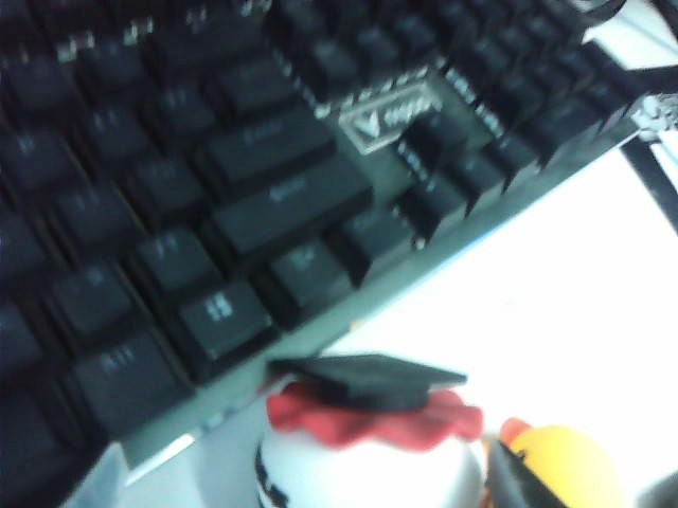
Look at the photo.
- What about the yellow doll at x=567, y=470, within 3cm of the jaw tips? (yes/no)
- no
- How far should the fingers shift up or down, in the wrist frame, to be in line with the white doll at x=366, y=450?
- 0.3cm down
- Exercise: find the lateral displacement from the fingertips to the white doll at x=366, y=450.
- 1.3cm right
